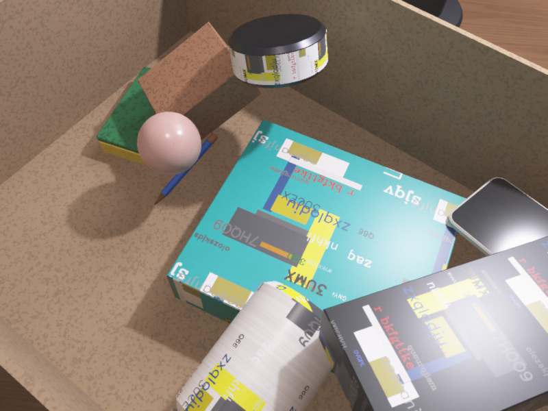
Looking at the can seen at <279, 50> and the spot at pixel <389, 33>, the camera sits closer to the can seen at <279, 50>.
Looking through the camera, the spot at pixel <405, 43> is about 44.1 centimetres away.
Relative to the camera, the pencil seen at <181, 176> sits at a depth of 49.1 centimetres.
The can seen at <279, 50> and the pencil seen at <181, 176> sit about 17.4 centimetres from each other.
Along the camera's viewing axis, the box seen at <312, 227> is 43.0 centimetres out.
